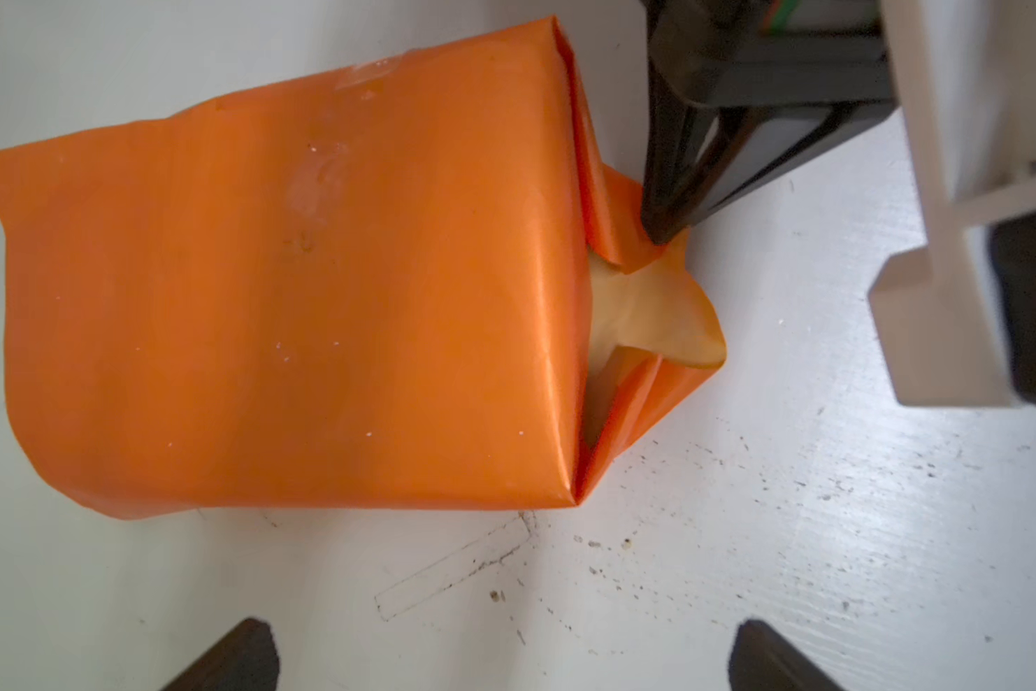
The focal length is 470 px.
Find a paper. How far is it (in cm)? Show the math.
Location: (284, 288)
Endpoints: (294, 79), (398, 508)
Size in the image = sqrt((398 - 294)^2 + (508 - 79)^2) = 441 px
Physical size ≈ 14.1 cm
Distance = focal length * physical size / size in the image = 470 * 14.1 / 441 = 15.0 cm
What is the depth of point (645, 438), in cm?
19.5
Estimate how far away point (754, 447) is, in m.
0.185
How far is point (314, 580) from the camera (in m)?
0.234
